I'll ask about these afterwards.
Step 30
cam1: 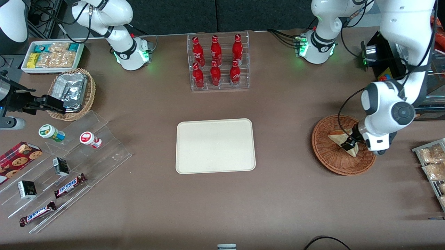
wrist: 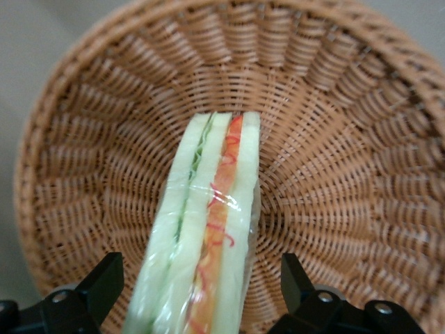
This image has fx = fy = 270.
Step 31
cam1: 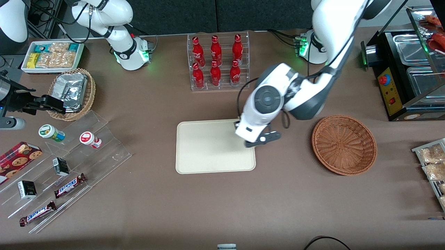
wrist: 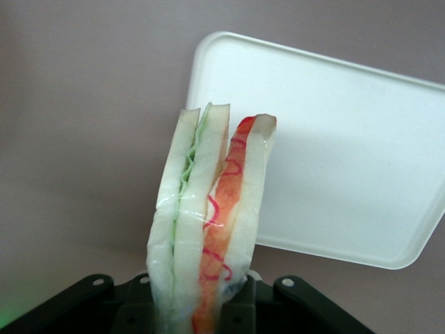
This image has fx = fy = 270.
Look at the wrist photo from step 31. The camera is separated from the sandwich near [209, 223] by 10.5 centimetres.
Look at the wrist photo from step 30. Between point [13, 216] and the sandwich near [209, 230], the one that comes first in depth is the sandwich near [209, 230].
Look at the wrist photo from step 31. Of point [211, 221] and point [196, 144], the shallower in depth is point [211, 221].
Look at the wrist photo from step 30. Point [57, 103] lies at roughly 16.8 centimetres from the camera.
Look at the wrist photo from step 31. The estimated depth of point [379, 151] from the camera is 35.8 centimetres.
